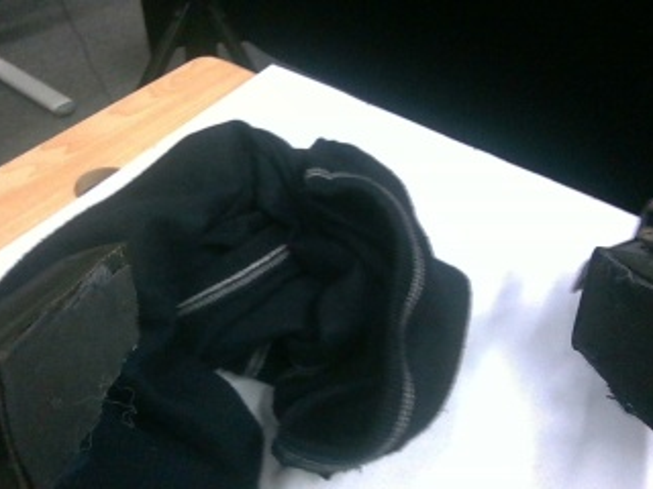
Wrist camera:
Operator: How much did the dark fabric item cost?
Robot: I can't tell its price from the photo.
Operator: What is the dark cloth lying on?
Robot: A white surface
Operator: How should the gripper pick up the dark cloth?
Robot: Pinch a raised fold gently between the jaws and lift slowly so it doesn't snag.
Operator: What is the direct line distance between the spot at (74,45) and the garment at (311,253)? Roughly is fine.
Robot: About 185 centimeters apart.
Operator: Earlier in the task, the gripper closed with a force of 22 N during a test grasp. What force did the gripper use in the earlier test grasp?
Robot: 22 N
